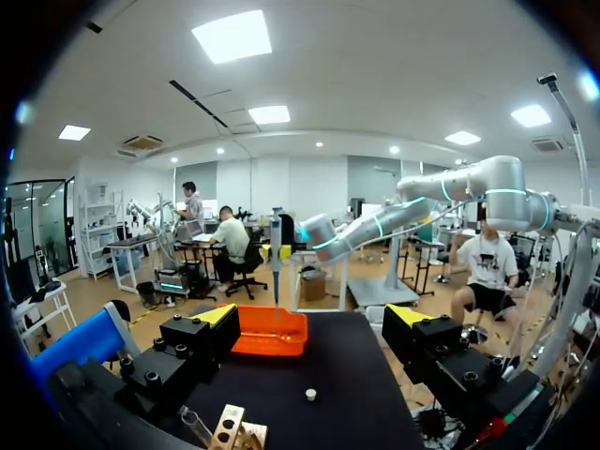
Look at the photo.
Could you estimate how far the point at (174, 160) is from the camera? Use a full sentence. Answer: The point at (174, 160) is at a depth of 4.25 metres.
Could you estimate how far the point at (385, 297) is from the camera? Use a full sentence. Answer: The point at (385, 297) is at a depth of 2.13 metres.
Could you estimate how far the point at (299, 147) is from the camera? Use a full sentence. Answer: The point at (299, 147) is at a depth of 4.44 metres.
